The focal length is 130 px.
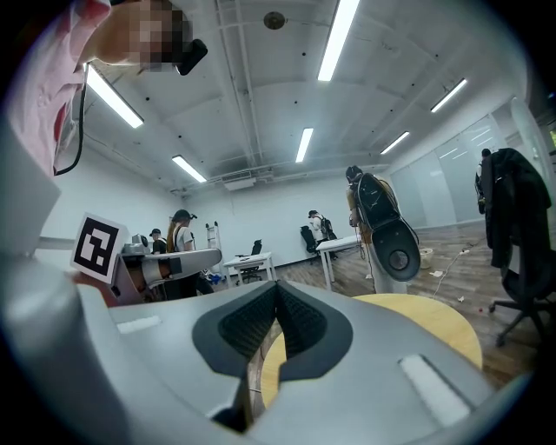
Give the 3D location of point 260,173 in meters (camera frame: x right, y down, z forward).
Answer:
(-0.541, -1.348, 3.718)

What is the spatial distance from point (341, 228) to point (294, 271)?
2136mm

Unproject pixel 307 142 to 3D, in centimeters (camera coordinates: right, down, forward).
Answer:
(57.9, -157.1, 241.9)

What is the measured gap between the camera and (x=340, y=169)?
387.6 centimetres

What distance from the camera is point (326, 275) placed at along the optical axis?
170.5 centimetres

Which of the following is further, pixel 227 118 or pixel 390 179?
pixel 390 179

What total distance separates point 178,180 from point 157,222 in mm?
1361

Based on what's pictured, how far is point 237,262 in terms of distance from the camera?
6.979 ft

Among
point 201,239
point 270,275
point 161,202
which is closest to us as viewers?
point 270,275

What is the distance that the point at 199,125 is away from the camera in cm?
200.7

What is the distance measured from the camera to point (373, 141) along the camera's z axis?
368.6 cm

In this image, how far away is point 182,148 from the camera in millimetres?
2340

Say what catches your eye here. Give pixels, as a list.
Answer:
- table (434,327)

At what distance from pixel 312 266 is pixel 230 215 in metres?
2.894

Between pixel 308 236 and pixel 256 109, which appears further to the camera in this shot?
pixel 308 236

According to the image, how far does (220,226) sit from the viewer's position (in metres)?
4.006

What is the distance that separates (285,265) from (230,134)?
3753 millimetres

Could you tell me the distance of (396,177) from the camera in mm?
3762
